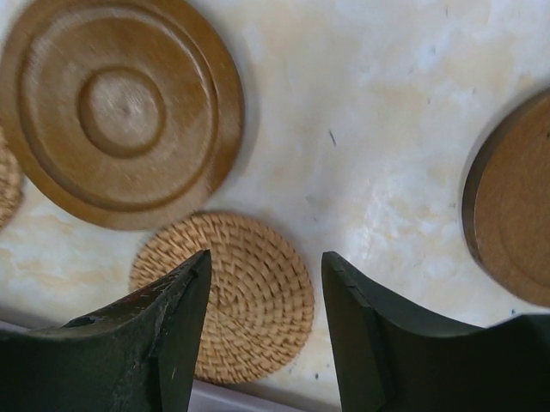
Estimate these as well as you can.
Q: State the distance between the gripper fingertips and the small woven coaster at x=10, y=171. I need it in meters. Number only.
A: 0.131
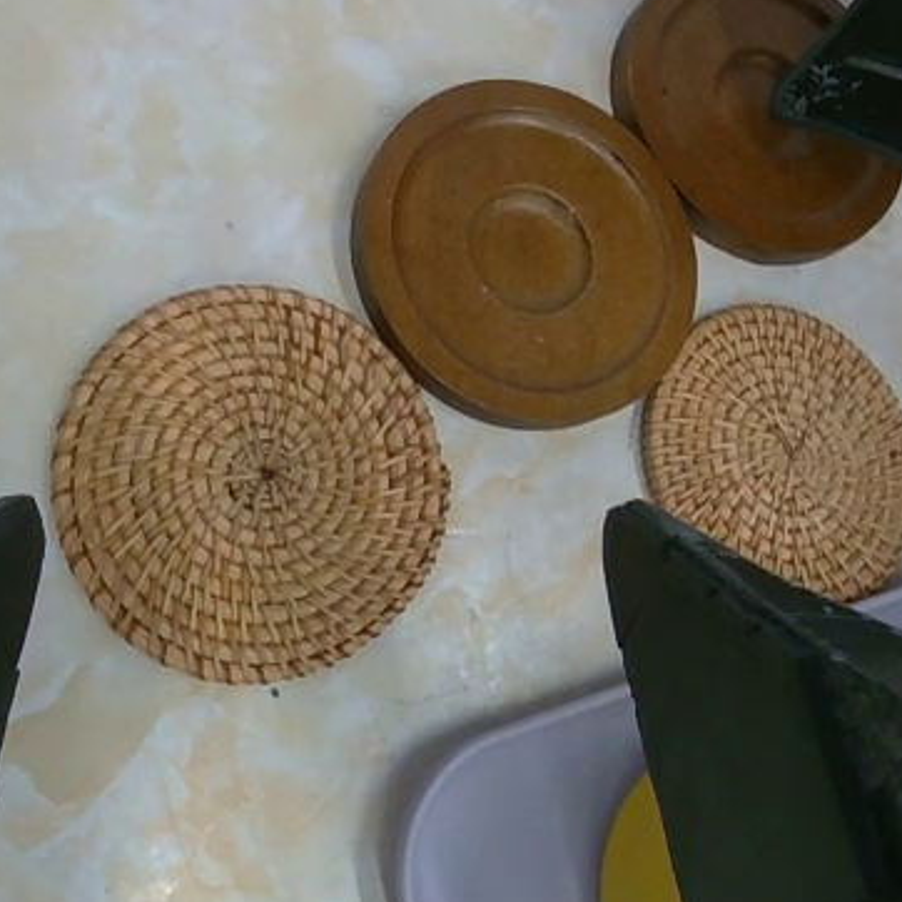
Q: State the distance between the gripper fingertips and the dark wooden coaster at x=522, y=237. I need it in meters. Number only.
A: 0.171
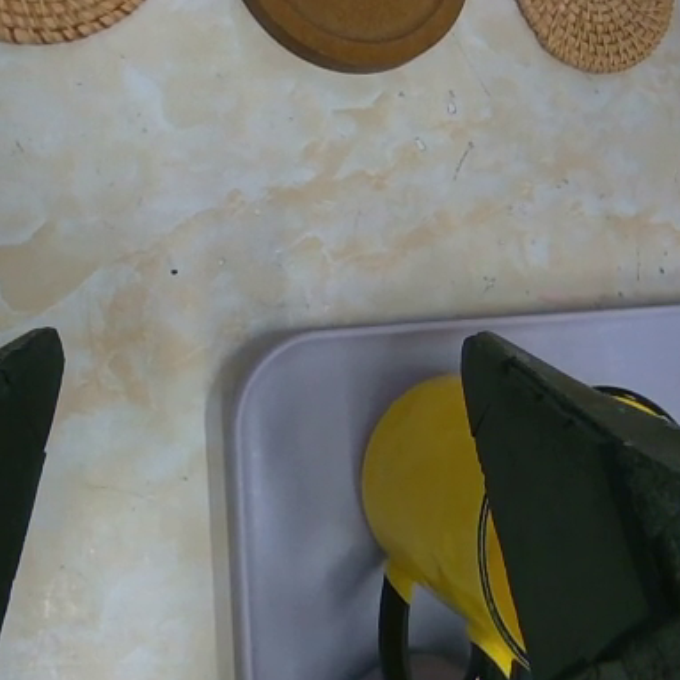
Q: State the distance between the gripper fingertips and the yellow glazed mug. I need it in meters. Number only.
A: 0.113
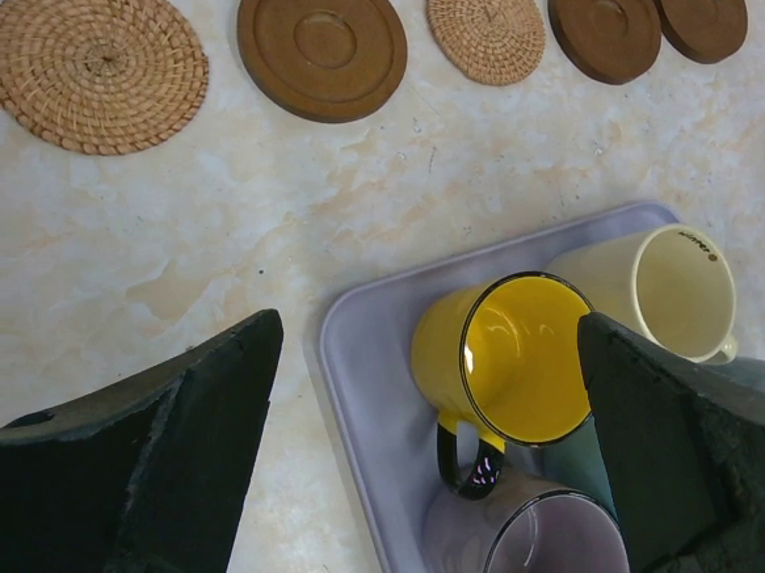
Q: State the distance between the gripper fingertips and the yellow mug at x=494, y=346. I need it in meters. Number only.
A: 0.194
